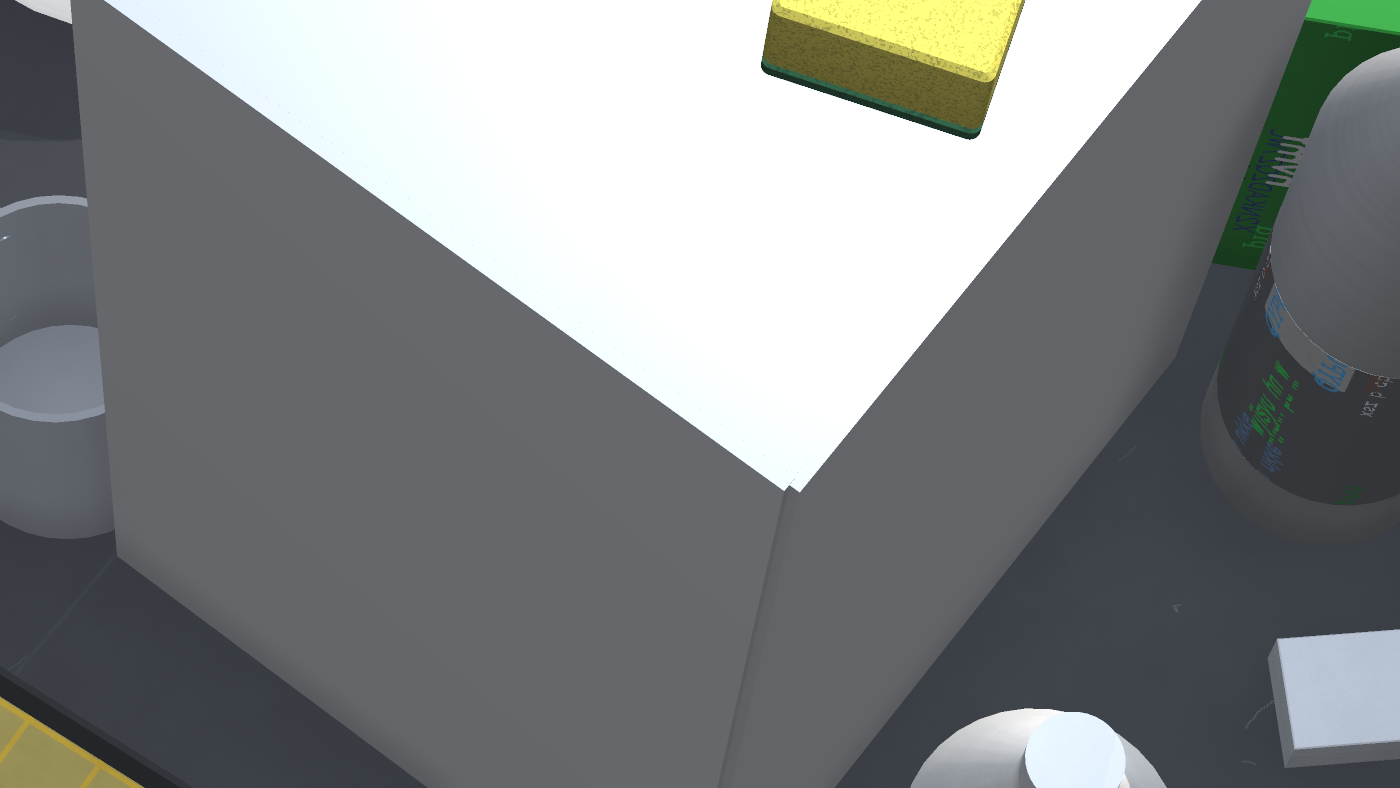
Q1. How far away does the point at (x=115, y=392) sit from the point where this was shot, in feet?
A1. The depth is 5.8 feet.

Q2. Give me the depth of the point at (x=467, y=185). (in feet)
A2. About 4.9 feet from the camera.

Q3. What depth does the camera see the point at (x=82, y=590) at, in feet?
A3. Approximately 6.3 feet.

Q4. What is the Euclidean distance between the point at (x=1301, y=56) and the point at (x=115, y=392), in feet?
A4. My estimate is 1.4 feet.

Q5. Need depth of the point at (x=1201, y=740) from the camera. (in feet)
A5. The point at (x=1201, y=740) sits about 6.3 feet away.

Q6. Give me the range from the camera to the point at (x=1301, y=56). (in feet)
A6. I'd estimate 6.0 feet.

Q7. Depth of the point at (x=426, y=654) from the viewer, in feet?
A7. I'd estimate 5.8 feet.

